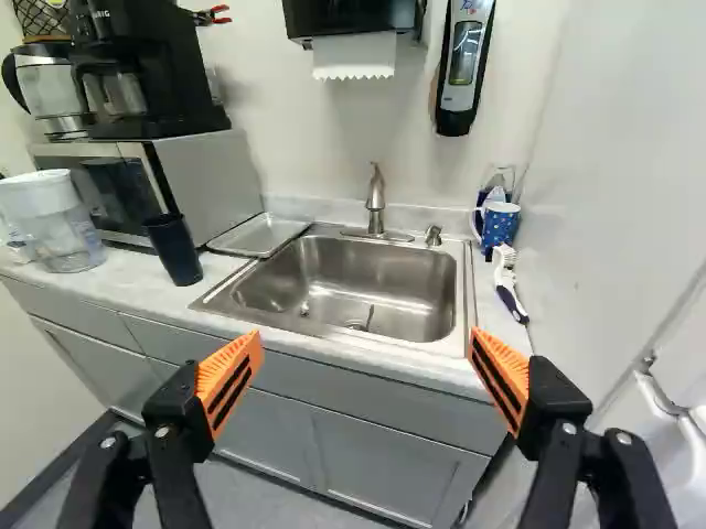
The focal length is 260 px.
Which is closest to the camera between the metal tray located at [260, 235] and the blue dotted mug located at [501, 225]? I'd say the blue dotted mug.
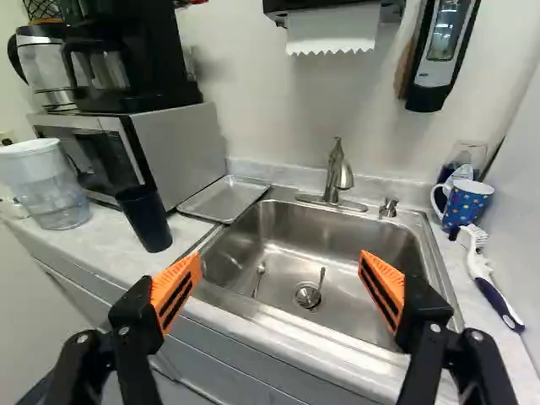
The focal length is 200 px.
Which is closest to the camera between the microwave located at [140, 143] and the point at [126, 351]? I'd say the point at [126, 351].
